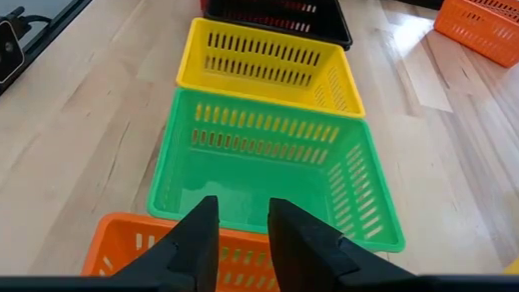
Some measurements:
How far must the end effector move forward until its tips are level with the black basket at (299,13)?
Answer: 34.6 centimetres
how far r the fingers from the green basket at (251,151)
Answer: 17.4 centimetres
I need to point straight at the yellow basket at (249,63). How much left/right, how much up/down?
Answer: 2.3 centimetres to the right, then 2.5 centimetres up
